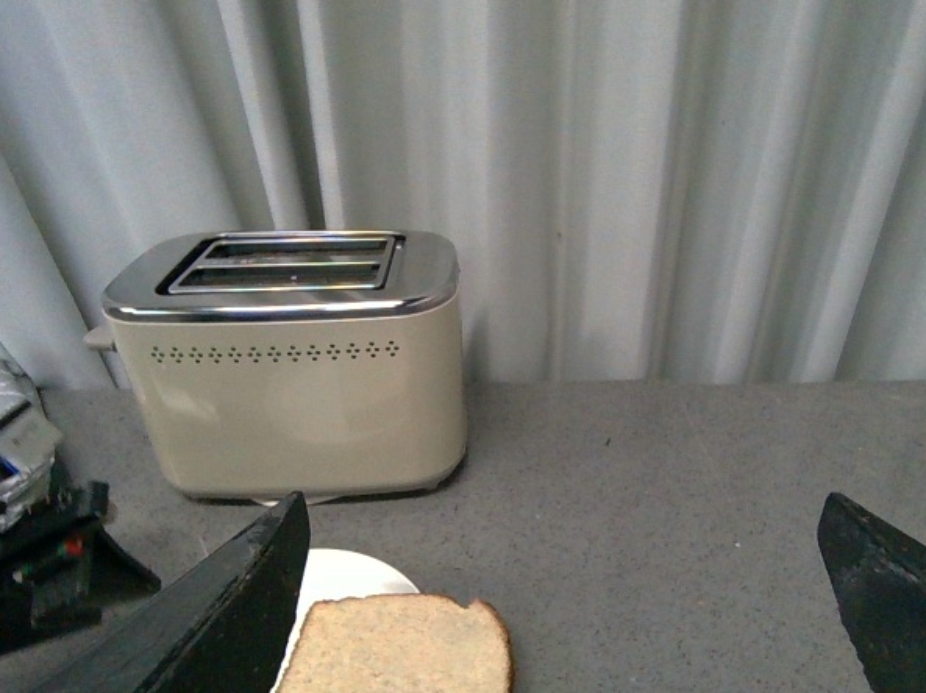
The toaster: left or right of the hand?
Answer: left
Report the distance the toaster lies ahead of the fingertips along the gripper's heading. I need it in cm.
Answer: around 30.0 centimeters
